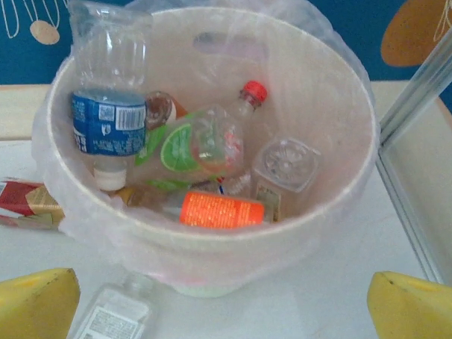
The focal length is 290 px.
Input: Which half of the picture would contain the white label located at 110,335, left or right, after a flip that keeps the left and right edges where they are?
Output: Left
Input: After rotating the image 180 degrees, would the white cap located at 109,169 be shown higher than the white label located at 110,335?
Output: No
